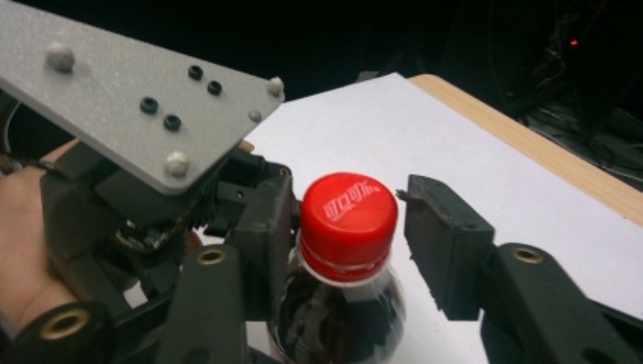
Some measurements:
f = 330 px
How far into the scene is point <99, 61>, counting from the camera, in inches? 3.1 inches
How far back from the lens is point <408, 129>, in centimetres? 47.2 centimetres
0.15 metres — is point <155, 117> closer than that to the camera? Yes
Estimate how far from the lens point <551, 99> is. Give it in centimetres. 160.8 centimetres
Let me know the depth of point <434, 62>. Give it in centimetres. 144.1 centimetres
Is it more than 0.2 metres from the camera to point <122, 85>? No
